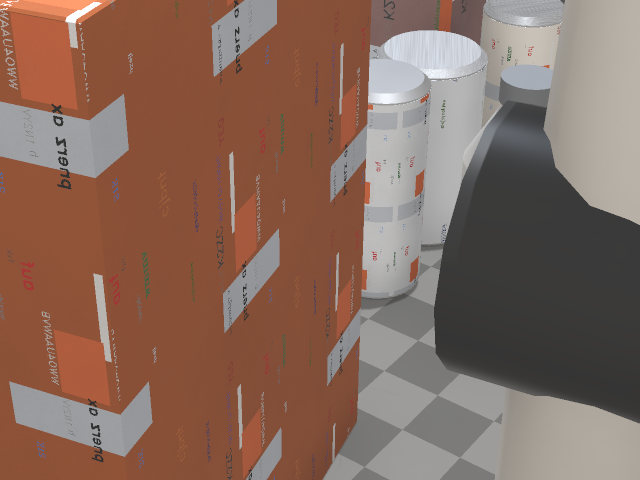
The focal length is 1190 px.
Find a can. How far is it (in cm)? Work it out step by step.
Location: (394, 177)
Edge pixels: (392, 297), (400, 61)
Span in pixels = sqrt((400 - 392)**2 + (297 - 61)**2) = 236 px
Physical span ~ 13.8 cm
Depth = focal length * physical span / span in pixels = 1190 * 13.8 / 236 = 69.6 cm
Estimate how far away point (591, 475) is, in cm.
39.2
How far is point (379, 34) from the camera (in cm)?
78.6
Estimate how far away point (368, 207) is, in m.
0.666
